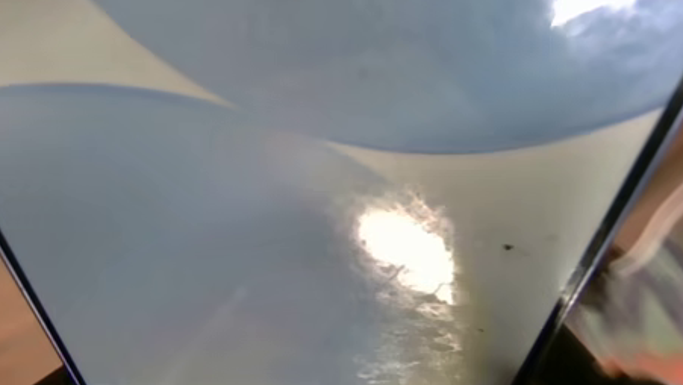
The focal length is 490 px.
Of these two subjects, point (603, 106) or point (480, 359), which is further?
point (480, 359)

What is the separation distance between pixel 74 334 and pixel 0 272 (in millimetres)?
78

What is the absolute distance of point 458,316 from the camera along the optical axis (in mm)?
71

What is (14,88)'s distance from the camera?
0.049 m

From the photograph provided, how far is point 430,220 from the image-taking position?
0.200 ft

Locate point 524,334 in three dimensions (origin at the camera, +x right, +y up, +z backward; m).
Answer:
(0.027, -0.021, -0.074)

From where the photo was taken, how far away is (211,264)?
2.48 inches

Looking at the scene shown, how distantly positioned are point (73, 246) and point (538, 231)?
59mm

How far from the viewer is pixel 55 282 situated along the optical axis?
6.4 centimetres

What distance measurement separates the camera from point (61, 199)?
57 mm

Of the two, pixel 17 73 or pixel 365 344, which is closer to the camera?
pixel 17 73

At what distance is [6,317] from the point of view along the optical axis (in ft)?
0.461

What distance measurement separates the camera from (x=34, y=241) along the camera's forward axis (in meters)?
0.060

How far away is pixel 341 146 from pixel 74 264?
0.128ft

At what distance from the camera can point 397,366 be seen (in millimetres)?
76

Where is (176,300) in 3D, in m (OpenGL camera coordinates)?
(-0.023, -0.015, -0.066)

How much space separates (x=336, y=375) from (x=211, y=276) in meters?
0.028

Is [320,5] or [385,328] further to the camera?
[385,328]

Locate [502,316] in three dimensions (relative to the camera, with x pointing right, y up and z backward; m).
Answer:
(0.023, -0.018, -0.071)
